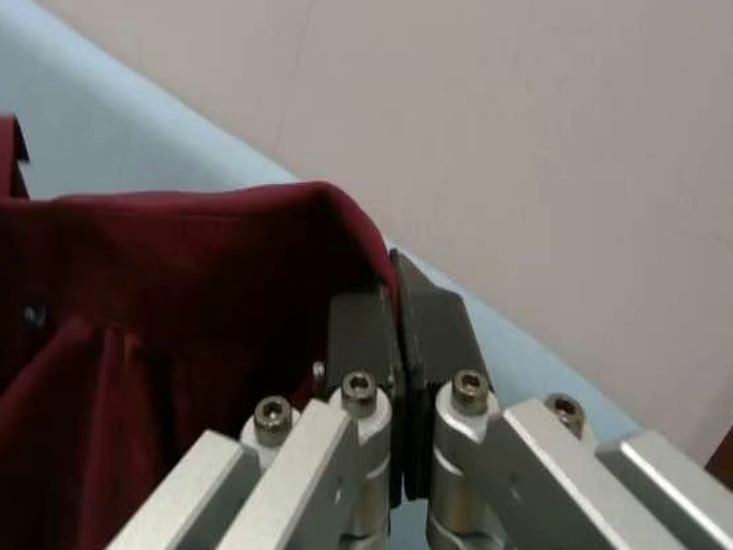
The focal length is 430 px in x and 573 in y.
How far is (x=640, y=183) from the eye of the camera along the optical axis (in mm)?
606

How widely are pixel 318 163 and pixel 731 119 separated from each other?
0.571 meters

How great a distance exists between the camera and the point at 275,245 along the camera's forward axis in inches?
5.62

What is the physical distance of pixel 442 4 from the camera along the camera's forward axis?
0.649 meters

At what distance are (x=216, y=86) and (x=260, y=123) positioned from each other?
10.5 centimetres

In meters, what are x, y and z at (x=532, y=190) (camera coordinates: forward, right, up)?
(0.649, 0.242, 0.094)

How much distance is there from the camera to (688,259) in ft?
1.976

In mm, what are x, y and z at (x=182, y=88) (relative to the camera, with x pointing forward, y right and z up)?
(815, -356, 270)

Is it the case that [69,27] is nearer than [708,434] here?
No

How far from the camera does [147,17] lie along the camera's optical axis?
2.680 ft

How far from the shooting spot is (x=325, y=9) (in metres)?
0.706

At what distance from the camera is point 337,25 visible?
2.308 ft

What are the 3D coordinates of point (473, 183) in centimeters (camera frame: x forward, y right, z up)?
(67.3, 16.3, 10.5)

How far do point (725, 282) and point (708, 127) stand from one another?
15.5cm

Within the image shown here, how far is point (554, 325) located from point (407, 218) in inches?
10.11

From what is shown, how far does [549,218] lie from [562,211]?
19 millimetres

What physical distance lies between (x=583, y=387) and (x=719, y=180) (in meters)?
0.263

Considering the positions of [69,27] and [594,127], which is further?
[69,27]

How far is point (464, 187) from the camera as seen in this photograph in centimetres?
67.8

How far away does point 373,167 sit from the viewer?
0.719 m
